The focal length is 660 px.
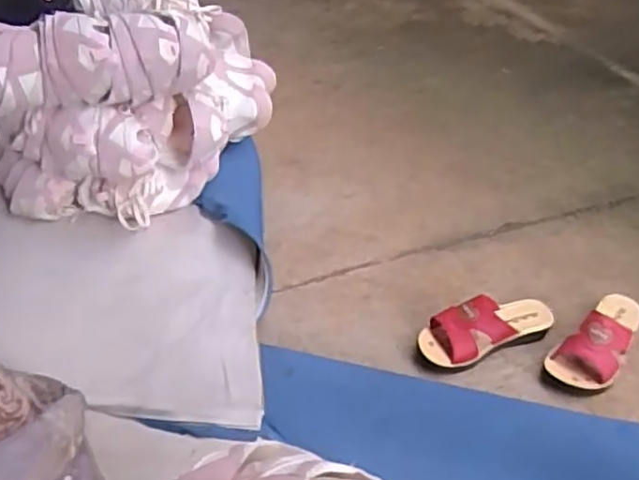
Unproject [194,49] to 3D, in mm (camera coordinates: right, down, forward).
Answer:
(-200, -305, 1027)

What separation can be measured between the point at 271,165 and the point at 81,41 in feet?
1.68

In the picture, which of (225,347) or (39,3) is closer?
(225,347)

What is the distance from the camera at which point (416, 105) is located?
5.194ft

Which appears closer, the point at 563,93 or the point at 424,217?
the point at 424,217

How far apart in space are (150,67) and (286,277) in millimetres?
415

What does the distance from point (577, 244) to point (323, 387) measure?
1.947ft

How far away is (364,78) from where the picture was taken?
1649 mm

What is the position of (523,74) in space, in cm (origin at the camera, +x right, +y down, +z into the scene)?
(52.5, -43.2, 173.1)

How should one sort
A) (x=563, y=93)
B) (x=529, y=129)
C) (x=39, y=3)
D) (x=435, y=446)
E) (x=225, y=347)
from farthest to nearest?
(x=563, y=93)
(x=529, y=129)
(x=39, y=3)
(x=225, y=347)
(x=435, y=446)

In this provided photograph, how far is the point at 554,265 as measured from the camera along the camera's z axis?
3.872 ft

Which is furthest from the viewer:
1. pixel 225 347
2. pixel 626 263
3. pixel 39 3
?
pixel 626 263

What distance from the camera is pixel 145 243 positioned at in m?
1.13

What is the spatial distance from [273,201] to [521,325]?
1.682 ft

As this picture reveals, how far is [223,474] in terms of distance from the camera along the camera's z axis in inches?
21.99

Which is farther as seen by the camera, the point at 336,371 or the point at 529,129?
the point at 529,129

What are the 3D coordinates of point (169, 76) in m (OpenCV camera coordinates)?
(-0.244, -0.265, 1.040)

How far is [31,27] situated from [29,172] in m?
0.26

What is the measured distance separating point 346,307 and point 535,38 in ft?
4.05

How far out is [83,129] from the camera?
103.3cm

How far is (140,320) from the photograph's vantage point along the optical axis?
980mm

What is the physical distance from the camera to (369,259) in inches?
46.15

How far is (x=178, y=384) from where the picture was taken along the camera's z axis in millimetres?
921
